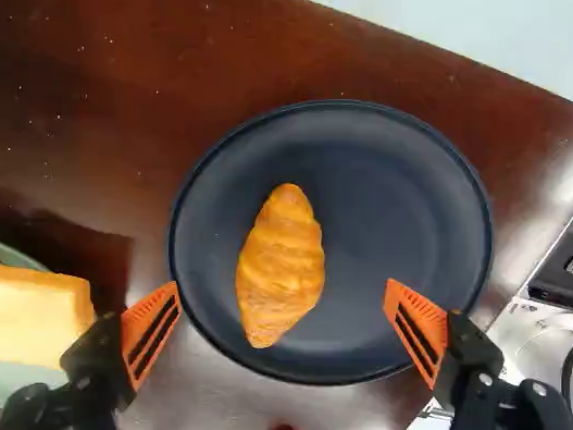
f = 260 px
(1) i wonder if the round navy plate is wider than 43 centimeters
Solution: no
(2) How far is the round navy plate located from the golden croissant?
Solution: 10.1 centimeters
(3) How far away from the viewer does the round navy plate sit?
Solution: 19.4 centimeters
